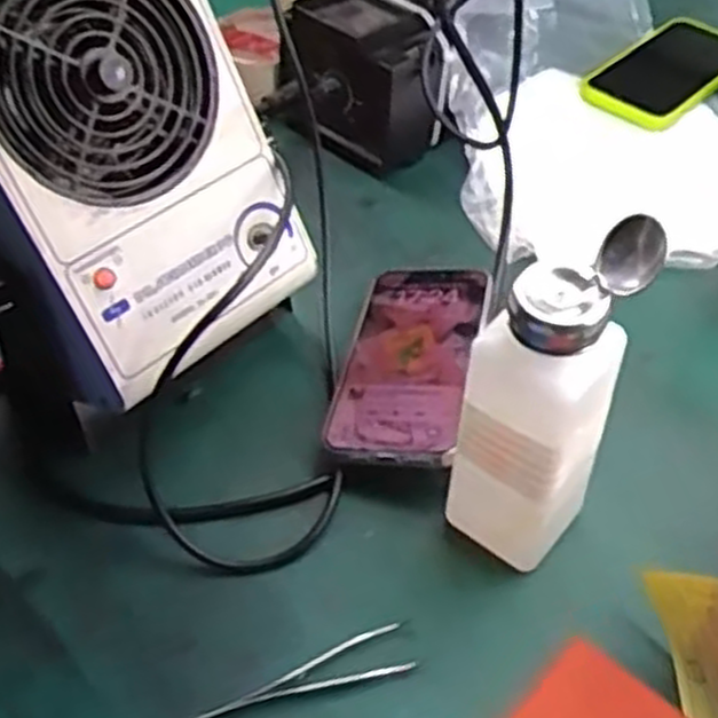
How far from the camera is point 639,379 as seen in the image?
556mm

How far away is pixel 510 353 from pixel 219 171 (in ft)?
0.640

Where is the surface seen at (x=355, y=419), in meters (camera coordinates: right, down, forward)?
(-0.002, 0.033, 0.507)

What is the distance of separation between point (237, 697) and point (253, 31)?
0.550 metres

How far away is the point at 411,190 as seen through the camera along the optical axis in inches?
26.63

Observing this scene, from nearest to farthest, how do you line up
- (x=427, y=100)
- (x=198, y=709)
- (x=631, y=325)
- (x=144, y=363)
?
(x=198, y=709) < (x=144, y=363) < (x=631, y=325) < (x=427, y=100)

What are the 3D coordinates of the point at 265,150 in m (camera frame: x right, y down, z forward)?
(-0.051, -0.113, 0.497)

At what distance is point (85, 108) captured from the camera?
43.7 centimetres

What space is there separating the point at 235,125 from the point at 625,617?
32.0cm

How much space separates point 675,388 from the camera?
0.554 meters

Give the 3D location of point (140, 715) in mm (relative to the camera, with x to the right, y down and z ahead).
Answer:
(-99, 161, 418)

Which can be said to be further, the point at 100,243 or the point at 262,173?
the point at 262,173

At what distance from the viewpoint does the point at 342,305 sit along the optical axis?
1.923 ft

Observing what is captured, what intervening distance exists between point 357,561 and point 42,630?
0.156 m

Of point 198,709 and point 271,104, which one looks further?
point 271,104

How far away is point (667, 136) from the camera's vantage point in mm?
720

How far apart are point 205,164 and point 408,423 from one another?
0.570 feet

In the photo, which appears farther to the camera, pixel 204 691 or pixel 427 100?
pixel 427 100

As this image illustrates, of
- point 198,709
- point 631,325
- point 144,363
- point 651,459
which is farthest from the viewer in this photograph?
point 631,325

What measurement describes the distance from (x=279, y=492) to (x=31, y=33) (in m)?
0.258

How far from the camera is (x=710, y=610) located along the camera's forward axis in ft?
1.329

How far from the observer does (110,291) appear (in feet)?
1.472

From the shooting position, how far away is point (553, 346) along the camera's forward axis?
363 millimetres
